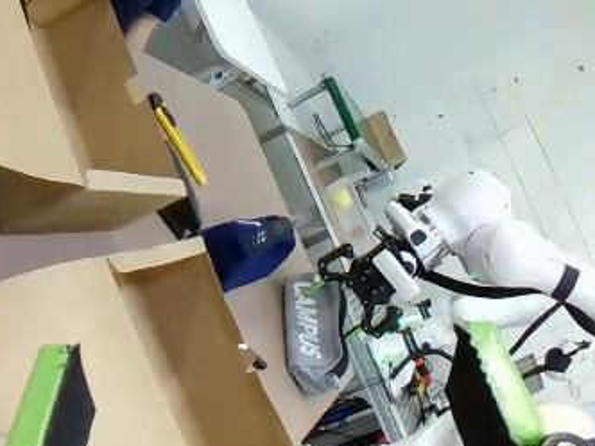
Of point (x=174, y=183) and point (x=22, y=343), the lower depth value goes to point (x=22, y=343).
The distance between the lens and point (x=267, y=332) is 890mm.
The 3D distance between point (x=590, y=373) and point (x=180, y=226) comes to 2655mm.
